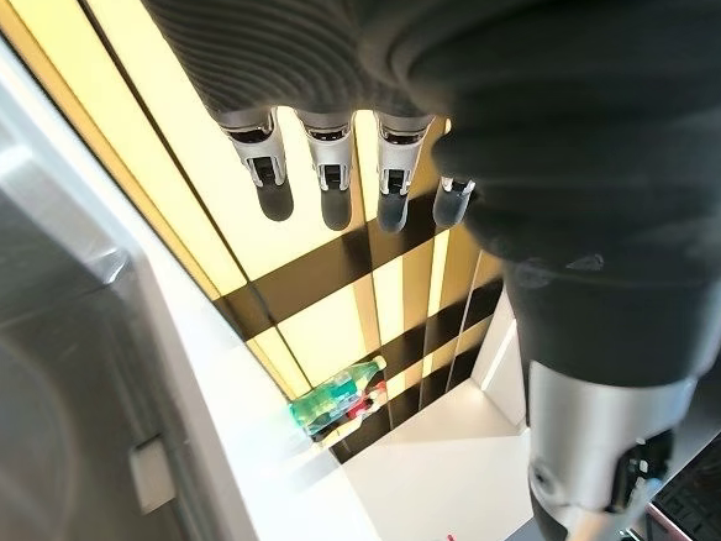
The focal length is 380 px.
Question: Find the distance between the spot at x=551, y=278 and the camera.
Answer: 7.4 centimetres

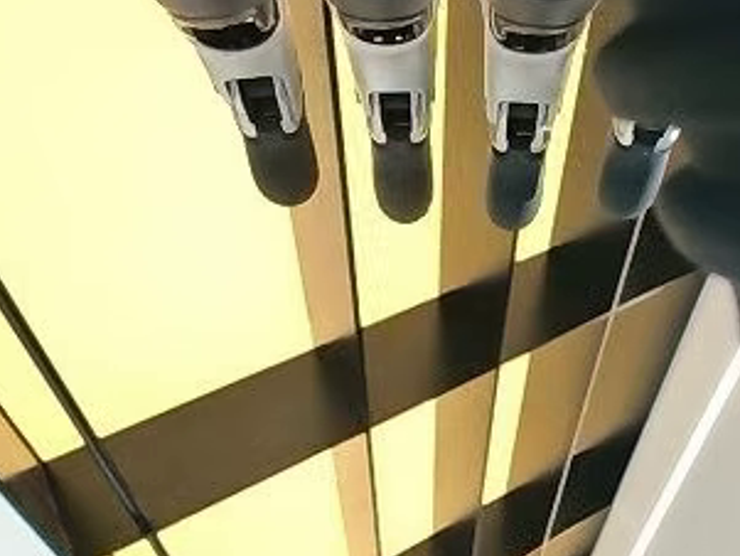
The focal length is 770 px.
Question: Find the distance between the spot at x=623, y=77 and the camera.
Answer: 7.4 centimetres

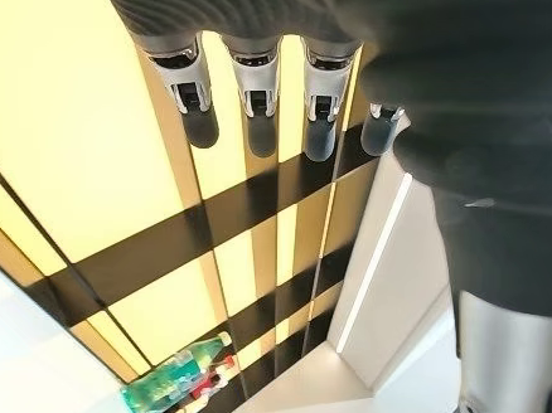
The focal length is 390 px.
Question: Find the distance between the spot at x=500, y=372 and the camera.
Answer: 10.0 centimetres

